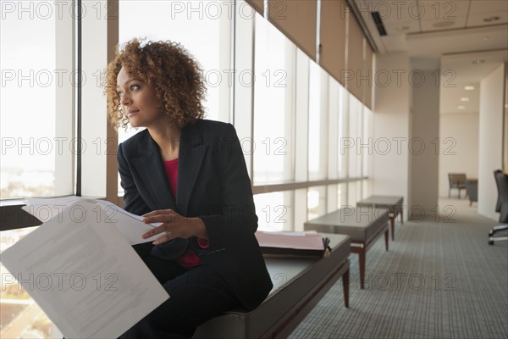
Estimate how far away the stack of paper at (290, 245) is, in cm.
202.3
